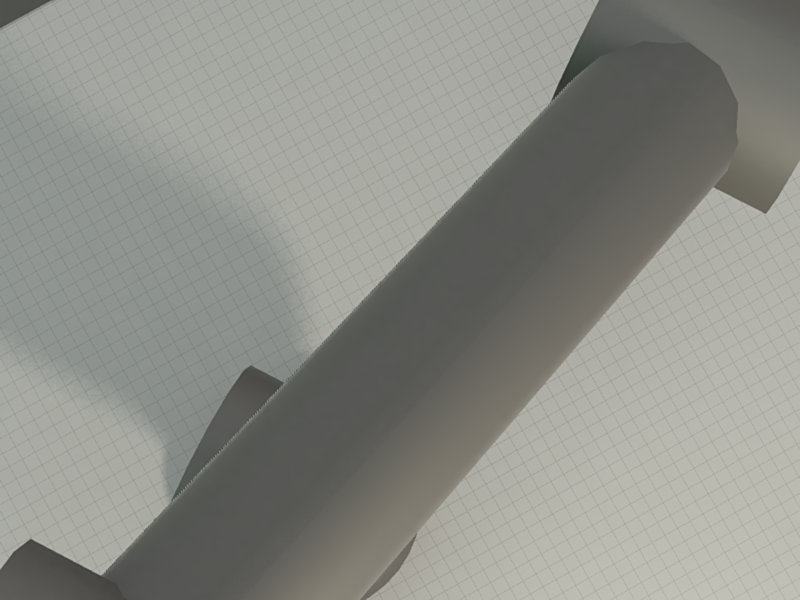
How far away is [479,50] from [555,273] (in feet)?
1.609

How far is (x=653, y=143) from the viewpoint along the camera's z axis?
95.9cm

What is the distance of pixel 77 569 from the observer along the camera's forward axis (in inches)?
32.01

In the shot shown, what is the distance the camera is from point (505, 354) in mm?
898

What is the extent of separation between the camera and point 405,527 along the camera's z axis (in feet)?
2.845

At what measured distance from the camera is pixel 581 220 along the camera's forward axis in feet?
3.053

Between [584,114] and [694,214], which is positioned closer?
[584,114]

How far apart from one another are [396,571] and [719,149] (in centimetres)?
42.2

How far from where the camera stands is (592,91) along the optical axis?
0.973 m

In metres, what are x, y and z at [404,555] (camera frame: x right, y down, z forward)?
(0.002, 0.138, 1.330)

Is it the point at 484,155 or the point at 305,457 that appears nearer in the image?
the point at 305,457

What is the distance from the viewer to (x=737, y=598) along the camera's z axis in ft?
4.457

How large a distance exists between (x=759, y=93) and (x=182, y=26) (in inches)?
19.34

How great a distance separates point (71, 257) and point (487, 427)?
1.759 ft

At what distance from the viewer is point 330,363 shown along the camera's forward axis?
0.881 meters

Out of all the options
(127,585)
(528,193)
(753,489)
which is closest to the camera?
(127,585)

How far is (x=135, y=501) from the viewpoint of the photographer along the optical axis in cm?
136.7

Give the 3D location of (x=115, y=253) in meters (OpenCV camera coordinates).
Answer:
(-0.160, -0.026, 1.381)

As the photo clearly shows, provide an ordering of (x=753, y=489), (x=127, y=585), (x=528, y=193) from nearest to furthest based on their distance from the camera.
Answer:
(x=127, y=585) → (x=528, y=193) → (x=753, y=489)

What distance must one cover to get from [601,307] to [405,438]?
0.120 m

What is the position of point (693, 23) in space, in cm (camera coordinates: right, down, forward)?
(11.8, -11.1, 99.0)

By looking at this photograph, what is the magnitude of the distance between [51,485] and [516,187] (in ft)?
1.688
